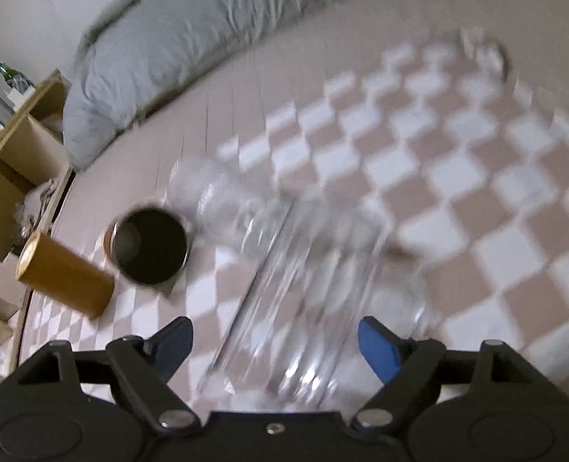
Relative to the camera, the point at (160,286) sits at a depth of 13.2 in.
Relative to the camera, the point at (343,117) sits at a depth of 12.8 in.
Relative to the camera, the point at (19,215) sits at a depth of 32.2 in.
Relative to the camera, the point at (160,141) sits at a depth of 29.3 in.
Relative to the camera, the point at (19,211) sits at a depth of 32.5 in.
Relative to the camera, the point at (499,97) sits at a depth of 9.3 in.
